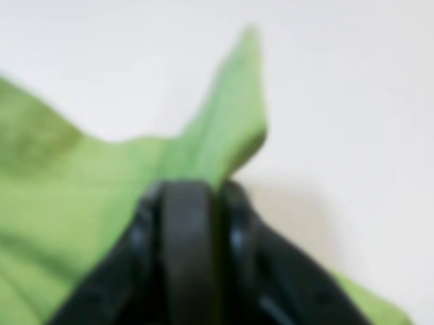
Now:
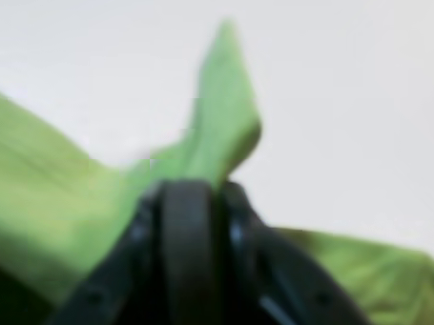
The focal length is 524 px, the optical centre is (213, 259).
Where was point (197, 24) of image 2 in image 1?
[149, 93]
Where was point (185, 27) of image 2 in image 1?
[131, 97]
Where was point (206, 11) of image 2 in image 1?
[163, 73]
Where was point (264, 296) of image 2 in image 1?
on the gripper
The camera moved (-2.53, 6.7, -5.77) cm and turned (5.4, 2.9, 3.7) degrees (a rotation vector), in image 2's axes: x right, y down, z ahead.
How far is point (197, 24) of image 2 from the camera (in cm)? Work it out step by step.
In image 1: (149, 93)
Lens distortion: small
Without the rotation = (149, 93) rotated by (-5.4, -2.9, -3.7) degrees = (115, 150)
Parallax in y = 150 - 24 = 126 px
Pixels from centre = 150 - 259 = -109 px
Depth = (focal length * move down - pixels from centre * move ahead) / parallax = (524 * 6.7 - (-109) * (-5.77)) / 126 = (3510.8 - 628.93) / 126 = 2881.87 / 126 = 22.9 cm
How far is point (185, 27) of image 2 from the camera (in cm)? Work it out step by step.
In image 1: (131, 97)
Lens distortion: small
Without the rotation = (131, 97) rotated by (-5.4, -2.9, -3.7) degrees = (97, 155)
Parallax in y = 155 - 27 = 128 px
Pixels from centre = 155 - 259 = -104 px
Depth = (focal length * move down - pixels from centre * move ahead) / parallax = (524 * 6.7 - (-104) * (-5.77)) / 128 = (3510.8 - 600.08) / 128 = 2910.72 / 128 = 22.7 cm
